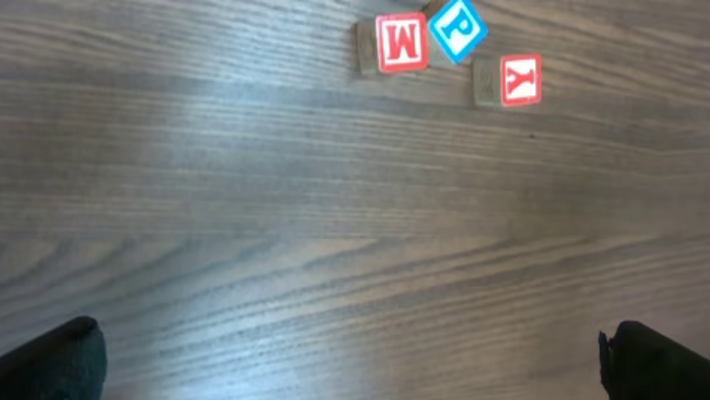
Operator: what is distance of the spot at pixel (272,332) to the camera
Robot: It's about 30.8cm away.
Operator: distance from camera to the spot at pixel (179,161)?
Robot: About 26.6cm from the camera.
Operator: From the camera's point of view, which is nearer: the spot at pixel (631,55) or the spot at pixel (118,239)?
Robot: I'd say the spot at pixel (118,239).
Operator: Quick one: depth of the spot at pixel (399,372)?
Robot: Around 34.9cm.
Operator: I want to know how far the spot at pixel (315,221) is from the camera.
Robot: I'd estimate 30.2cm.
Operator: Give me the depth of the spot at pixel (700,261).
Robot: Approximately 43.7cm.
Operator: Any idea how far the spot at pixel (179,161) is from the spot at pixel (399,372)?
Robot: Around 20.8cm, point to point.
